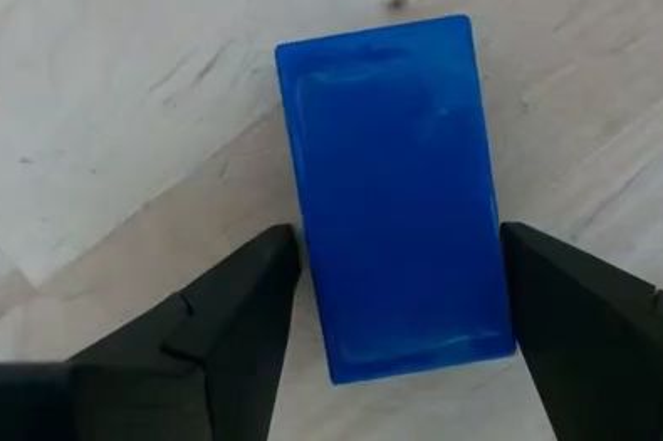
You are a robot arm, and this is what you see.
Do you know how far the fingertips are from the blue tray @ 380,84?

1.3 inches

